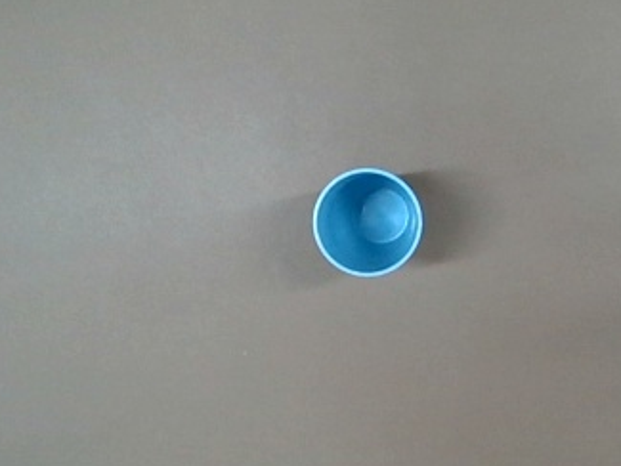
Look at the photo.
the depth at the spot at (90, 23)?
66.7 cm
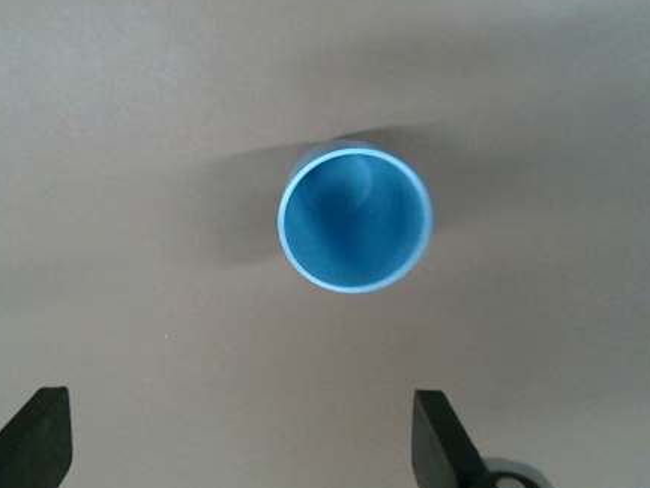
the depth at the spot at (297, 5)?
36.3 cm
